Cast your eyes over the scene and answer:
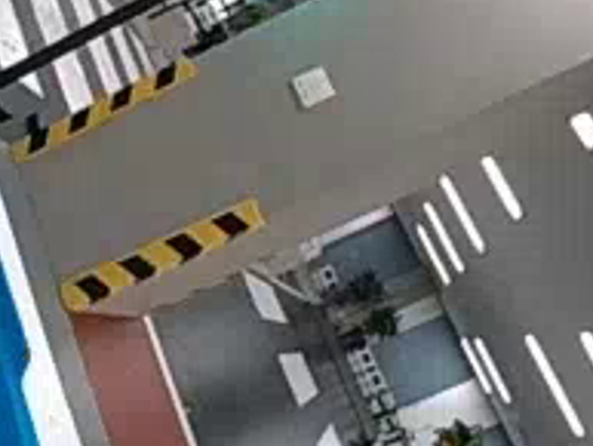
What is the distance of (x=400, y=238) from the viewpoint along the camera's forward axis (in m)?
11.436

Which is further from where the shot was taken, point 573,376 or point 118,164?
point 573,376

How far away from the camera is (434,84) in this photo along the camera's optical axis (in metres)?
2.363

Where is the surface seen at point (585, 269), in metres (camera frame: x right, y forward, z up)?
(2.236, 5.534, -0.350)

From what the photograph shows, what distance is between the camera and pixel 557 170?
5063 millimetres

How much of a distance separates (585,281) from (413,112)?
3942 mm

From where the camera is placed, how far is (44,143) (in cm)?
253.5

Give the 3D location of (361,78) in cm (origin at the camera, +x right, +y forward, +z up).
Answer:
(22.4, 240.5, 52.0)

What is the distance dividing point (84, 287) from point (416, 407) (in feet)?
33.120

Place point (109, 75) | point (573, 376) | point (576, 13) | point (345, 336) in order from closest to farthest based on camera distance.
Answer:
point (576, 13)
point (109, 75)
point (573, 376)
point (345, 336)

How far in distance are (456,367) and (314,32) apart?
400.25 inches

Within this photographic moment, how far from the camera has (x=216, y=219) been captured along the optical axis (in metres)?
2.382

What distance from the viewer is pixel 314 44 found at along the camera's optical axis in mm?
2457

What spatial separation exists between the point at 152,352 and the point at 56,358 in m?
1.092

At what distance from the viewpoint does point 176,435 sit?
10.190 ft

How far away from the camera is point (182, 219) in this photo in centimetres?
239.4

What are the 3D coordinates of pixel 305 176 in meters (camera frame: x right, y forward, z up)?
(0.025, 2.363, 0.165)

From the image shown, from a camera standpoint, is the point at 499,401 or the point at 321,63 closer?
the point at 321,63

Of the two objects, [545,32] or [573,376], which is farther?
[573,376]

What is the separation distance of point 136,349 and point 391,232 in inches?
341.56

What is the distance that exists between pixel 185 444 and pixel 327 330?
8.314m

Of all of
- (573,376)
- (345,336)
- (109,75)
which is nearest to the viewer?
(109,75)

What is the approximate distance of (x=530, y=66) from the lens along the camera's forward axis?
2.329 meters
